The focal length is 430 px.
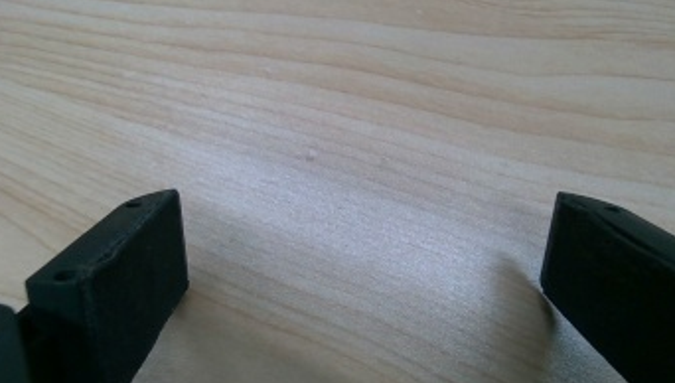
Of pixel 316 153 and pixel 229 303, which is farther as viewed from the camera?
pixel 316 153

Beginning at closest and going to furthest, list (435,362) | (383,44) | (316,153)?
(435,362)
(316,153)
(383,44)

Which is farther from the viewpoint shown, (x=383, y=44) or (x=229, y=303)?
(x=383, y=44)

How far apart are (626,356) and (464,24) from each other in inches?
4.49

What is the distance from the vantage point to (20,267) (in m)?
0.103

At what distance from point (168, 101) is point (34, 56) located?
0.051m

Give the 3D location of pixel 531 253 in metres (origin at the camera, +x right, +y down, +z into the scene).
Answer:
(0.049, 0.016, 0.109)

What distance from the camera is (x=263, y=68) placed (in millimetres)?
136

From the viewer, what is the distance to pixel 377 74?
136 millimetres

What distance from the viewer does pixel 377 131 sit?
0.412ft

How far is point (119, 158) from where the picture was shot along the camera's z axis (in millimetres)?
119

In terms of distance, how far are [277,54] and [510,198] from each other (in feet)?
0.275

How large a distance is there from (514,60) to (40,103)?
0.488 feet

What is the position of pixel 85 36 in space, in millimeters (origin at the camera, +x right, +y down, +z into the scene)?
(-84, -52, 141)

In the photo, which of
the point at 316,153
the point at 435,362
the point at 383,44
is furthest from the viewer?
the point at 383,44

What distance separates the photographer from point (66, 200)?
112 millimetres

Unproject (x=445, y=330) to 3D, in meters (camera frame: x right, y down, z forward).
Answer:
(0.025, 0.032, 0.099)

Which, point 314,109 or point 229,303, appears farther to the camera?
point 314,109

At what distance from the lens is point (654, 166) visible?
0.402 feet

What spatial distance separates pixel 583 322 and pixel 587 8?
0.402ft

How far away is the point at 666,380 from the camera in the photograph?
0.064 meters

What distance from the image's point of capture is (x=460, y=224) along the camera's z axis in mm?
112

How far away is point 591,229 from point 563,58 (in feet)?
0.283
